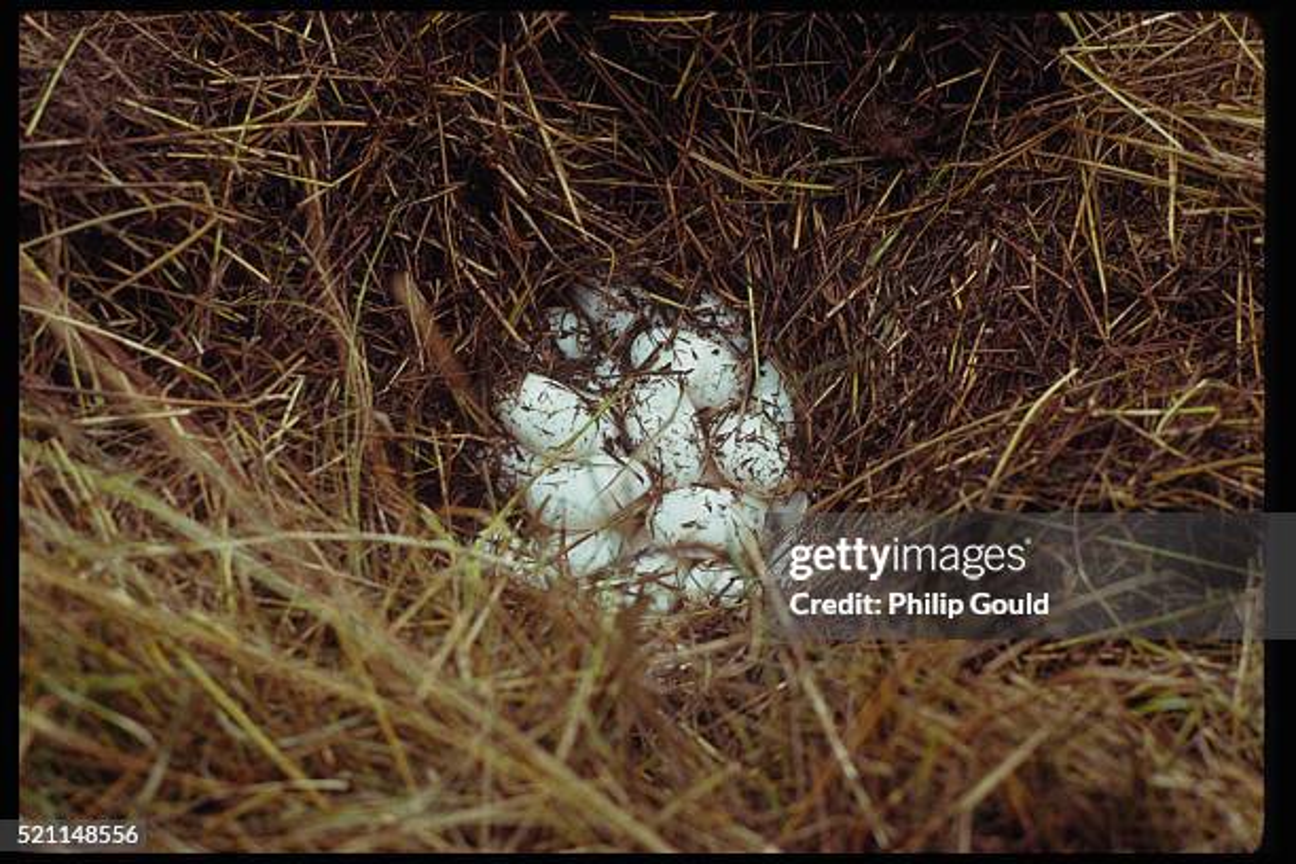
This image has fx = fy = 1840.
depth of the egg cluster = 108.3 cm
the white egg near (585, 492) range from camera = 106.5 cm
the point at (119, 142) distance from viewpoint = 100.4 cm
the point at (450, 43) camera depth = 109.4 cm
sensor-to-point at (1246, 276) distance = 104.5 cm
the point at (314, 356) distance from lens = 106.3 cm
